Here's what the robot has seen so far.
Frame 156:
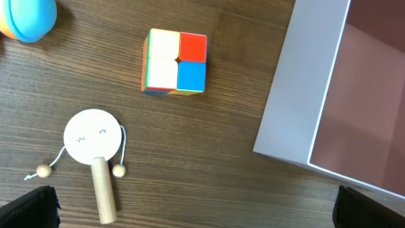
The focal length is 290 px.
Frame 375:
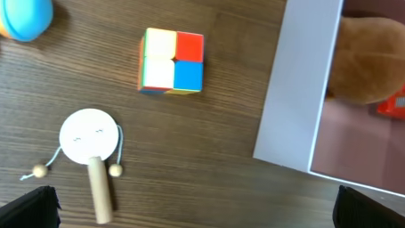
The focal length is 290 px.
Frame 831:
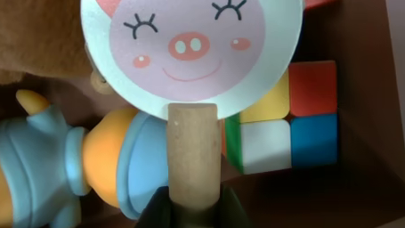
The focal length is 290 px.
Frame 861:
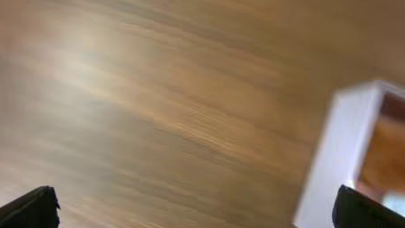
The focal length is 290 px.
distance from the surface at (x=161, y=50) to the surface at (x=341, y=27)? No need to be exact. approximately 265 millimeters
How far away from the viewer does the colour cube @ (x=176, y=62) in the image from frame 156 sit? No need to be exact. approximately 243 millimeters
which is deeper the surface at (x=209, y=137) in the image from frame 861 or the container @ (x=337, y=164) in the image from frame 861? the surface at (x=209, y=137) in the image from frame 861
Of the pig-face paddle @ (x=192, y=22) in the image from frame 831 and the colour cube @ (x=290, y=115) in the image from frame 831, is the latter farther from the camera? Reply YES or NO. YES
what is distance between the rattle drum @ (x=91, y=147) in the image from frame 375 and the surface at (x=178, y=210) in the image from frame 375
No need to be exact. approximately 106 millimeters
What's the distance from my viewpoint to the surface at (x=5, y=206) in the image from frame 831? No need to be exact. approximately 122 millimeters
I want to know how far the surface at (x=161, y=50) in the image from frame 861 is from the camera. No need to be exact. approximately 397 millimeters
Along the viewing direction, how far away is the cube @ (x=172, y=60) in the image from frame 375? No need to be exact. approximately 242 millimeters
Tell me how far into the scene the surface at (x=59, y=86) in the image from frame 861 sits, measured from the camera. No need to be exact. approximately 382 millimeters
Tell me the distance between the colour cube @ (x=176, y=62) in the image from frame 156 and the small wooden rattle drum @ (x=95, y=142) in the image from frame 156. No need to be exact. approximately 104 millimeters
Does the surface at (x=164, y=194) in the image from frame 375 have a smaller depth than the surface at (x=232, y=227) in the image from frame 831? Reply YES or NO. NO
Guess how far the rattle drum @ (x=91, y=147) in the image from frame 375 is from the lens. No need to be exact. approximately 260 millimeters
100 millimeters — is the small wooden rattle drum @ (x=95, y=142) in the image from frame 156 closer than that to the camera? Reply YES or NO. NO
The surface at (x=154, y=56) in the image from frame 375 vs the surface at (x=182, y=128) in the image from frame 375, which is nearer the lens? the surface at (x=154, y=56) in the image from frame 375
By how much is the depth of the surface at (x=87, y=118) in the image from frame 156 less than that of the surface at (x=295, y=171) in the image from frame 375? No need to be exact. 76 millimeters
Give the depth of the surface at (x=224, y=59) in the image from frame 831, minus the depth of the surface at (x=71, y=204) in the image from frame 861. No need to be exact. -297 millimeters
